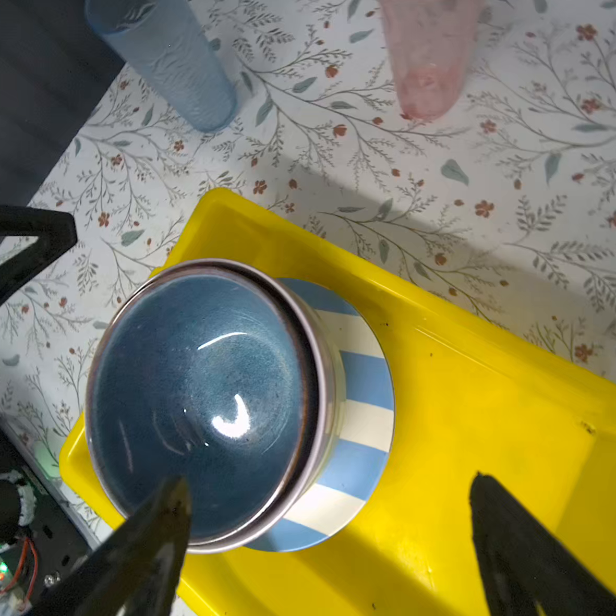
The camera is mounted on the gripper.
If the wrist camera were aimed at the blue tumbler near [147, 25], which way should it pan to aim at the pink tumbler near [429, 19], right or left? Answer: Right.
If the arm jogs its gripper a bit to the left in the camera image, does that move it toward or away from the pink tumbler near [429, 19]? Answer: Away from.
